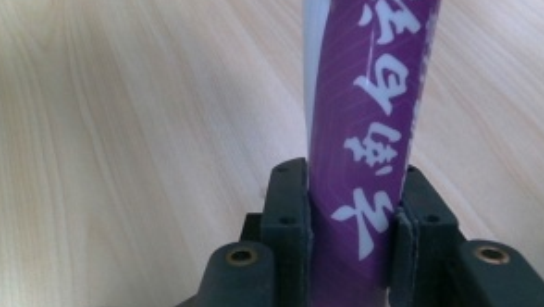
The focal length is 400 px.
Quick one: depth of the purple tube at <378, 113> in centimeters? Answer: 7.4cm
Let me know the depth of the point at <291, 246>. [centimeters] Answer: 7.5cm
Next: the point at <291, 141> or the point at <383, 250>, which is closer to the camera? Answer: the point at <383, 250>
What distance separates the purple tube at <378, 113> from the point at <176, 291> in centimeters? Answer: 13.2cm
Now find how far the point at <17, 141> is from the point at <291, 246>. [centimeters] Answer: 21.3cm
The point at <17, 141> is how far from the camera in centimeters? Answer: 23.1cm
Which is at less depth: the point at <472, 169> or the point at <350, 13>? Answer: the point at <350, 13>
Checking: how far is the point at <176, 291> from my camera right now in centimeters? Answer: 17.1cm
